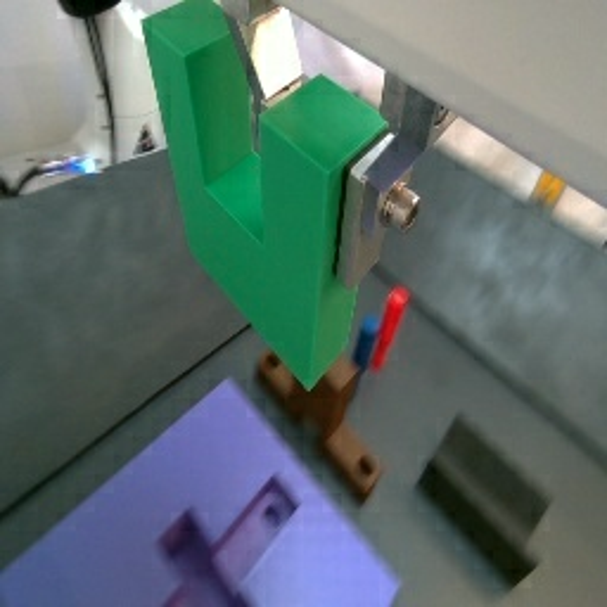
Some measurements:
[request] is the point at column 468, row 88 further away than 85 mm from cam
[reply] Nope
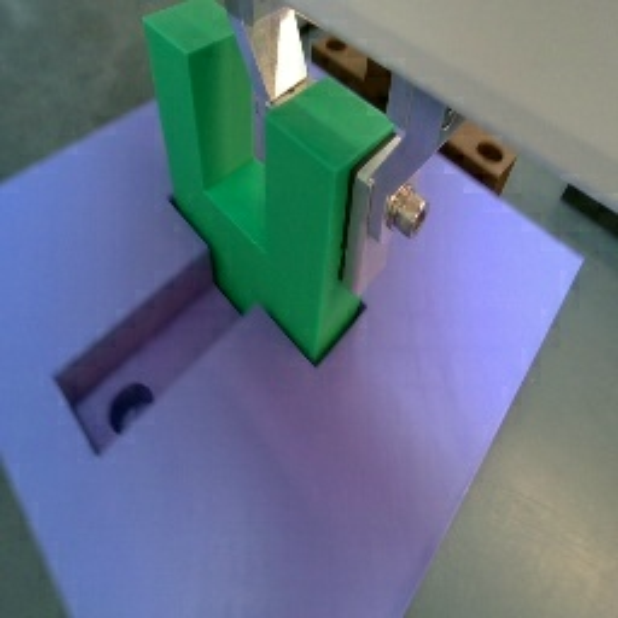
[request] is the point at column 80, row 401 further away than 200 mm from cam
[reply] Nope
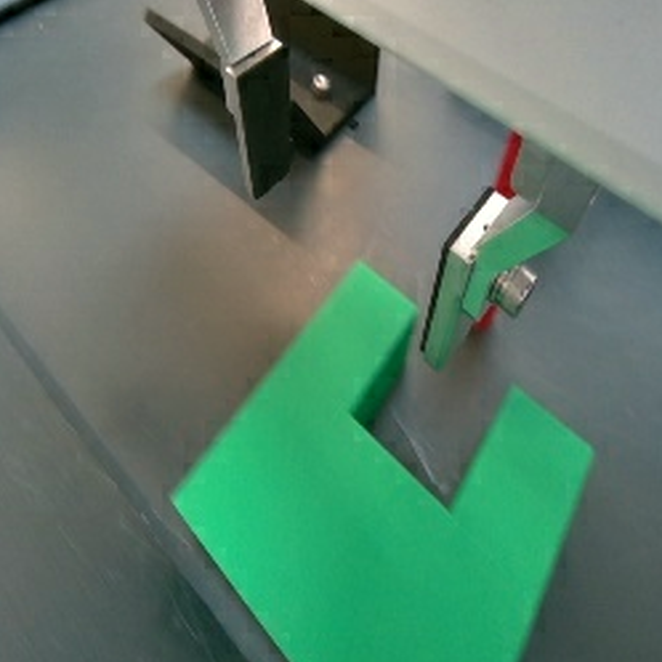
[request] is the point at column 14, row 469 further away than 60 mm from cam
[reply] Yep
